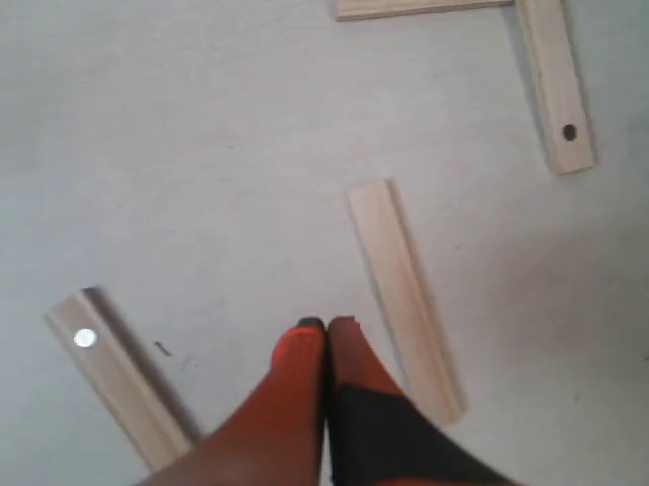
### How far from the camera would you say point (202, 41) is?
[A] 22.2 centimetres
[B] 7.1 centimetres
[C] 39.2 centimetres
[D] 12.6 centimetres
A

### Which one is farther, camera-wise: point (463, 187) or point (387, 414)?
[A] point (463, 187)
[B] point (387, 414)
A

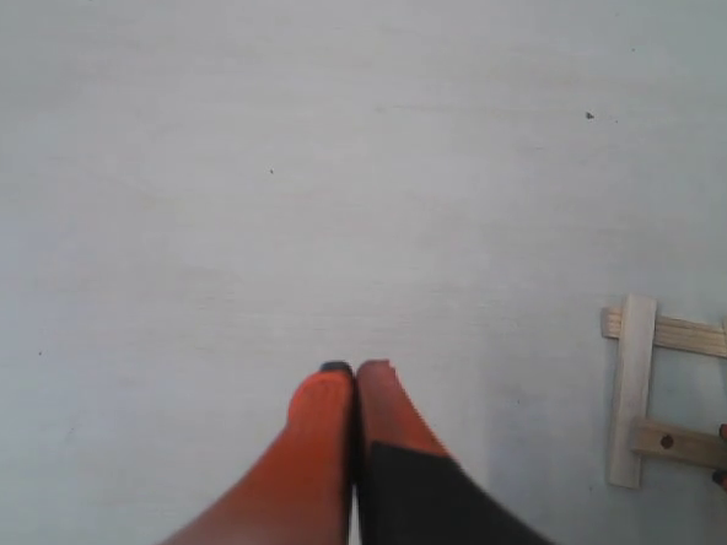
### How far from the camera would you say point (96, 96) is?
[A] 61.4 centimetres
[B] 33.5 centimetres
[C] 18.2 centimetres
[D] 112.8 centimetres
B

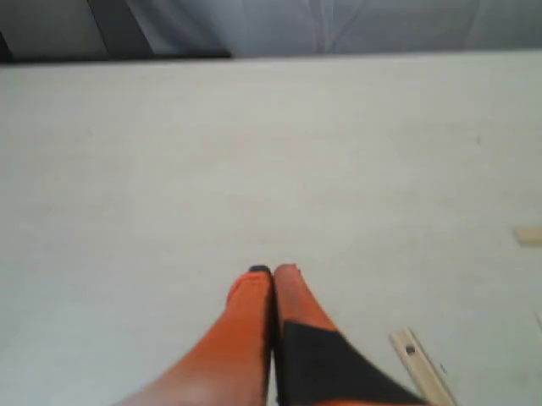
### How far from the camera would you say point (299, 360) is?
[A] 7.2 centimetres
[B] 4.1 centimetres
A

